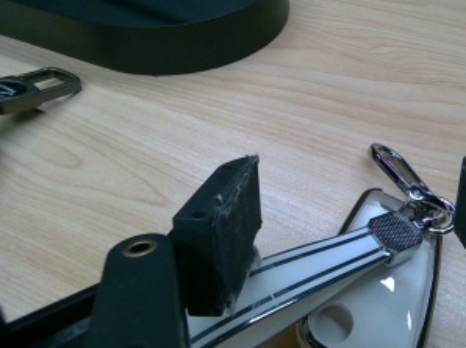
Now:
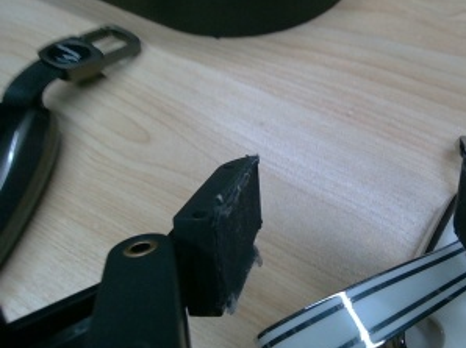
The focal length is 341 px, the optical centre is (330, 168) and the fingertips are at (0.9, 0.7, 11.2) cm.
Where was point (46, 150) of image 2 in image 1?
out of view
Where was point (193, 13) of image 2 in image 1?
[130, 53]
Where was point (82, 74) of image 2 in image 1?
[17, 108]
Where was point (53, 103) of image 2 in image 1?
out of view
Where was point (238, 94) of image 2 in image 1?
[171, 121]
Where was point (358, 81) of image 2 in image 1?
[285, 106]
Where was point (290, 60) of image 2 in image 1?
[222, 91]
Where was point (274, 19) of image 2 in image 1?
[211, 57]
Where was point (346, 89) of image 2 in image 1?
[273, 113]
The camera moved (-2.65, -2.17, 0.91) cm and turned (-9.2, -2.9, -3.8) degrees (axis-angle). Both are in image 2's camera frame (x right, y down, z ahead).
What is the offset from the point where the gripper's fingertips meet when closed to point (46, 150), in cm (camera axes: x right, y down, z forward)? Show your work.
Match in image 1: out of view, so can't triangulate
Estimated depth ~ 13.4 cm
Right of the camera = (x - centre x) * depth / focal length = (46 - 330) * 13.4 / 341 = -11.2 cm
Down from the camera = (y - centre y) * depth / focal length = (150 - 168) * 13.4 / 341 = -0.7 cm
From the fingertips = (right, down, depth) - fingertips = (-11.2, -0.7, 13.4) - (0.9, 0.7, 11.2) = (-12.1, -1.4, 2.2) cm
Would closing now pinch that exact spot? no
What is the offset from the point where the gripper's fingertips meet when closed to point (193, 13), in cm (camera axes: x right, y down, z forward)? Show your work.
Match in image 1: (130, 53)
Lens distortion: small
Corrected for the turn = (130, 53) rotated by (9.2, 2.9, 3.8) degrees = (149, -21)
Disparity in x = 149 - 193 = -44 px
Pixels from centre = 149 - 330 = -181 px
Depth = (focal length * move right - pixels from centre * move ahead) / disparity = (341 * (-2.65) - (-181) * 0.91) / (-44) = (-903.65 - (-164.71)) / (-44) = -738.94 / (-44) = 16.8 cm
Right of the camera = (x - centre x) * depth / focal length = (193 - 330) * 16.8 / 341 = -6.7 cm
Down from the camera = (y - centre y) * depth / focal length = (13 - 168) * 16.8 / 341 = -7.6 cm
From the fingertips = (right, down, depth) - fingertips = (-6.7, -7.6, 16.8) - (0.9, 0.7, 11.2) = (-7.6, -8.3, 5.6) cm
Would closing now pinch that exact spot? no
